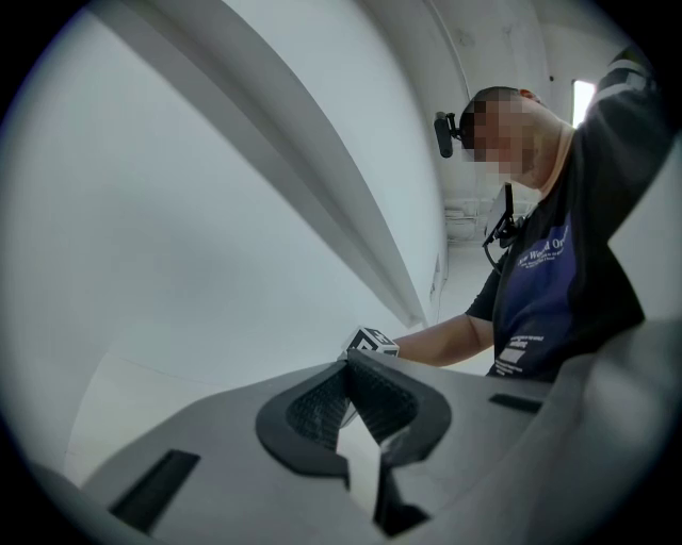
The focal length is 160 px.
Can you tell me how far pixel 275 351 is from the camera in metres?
0.479

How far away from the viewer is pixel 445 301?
227.2cm

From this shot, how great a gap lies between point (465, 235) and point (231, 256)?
125.01 inches

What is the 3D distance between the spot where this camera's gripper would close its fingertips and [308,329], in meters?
0.524

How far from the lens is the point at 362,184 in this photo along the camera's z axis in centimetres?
48.5

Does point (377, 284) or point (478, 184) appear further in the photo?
point (478, 184)

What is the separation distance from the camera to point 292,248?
0.507 metres

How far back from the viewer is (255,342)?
426 mm

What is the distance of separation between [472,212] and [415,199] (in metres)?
1.817

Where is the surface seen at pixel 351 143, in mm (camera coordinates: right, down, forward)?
(20, -380, 397)

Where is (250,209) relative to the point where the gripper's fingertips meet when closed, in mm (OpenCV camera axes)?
(-262, -225, 276)

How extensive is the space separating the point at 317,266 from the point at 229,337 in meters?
0.370

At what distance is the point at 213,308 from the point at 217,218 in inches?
8.80

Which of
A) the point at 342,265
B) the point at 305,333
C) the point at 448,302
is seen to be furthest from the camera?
the point at 448,302

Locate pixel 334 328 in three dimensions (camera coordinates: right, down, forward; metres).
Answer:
(-0.045, 0.254, 0.701)

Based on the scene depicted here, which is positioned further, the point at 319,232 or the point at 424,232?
the point at 424,232

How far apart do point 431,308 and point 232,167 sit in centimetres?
213.9

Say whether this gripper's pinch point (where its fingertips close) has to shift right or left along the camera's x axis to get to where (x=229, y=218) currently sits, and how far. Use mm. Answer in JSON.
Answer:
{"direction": "left", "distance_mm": 298}

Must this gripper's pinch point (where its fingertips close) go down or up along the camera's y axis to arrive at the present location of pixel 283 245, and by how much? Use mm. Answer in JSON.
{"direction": "up", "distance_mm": 137}

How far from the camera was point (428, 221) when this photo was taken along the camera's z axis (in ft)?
4.051

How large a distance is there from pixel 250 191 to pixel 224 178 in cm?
7.9

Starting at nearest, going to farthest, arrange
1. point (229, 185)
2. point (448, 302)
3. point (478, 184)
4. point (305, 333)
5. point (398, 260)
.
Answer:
point (229, 185), point (305, 333), point (398, 260), point (478, 184), point (448, 302)

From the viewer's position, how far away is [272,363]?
0.468 m

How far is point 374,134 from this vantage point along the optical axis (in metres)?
0.489

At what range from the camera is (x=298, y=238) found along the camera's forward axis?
521mm

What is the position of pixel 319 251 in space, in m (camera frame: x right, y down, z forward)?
(-0.094, -0.077, 0.596)

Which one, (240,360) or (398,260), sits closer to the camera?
(240,360)
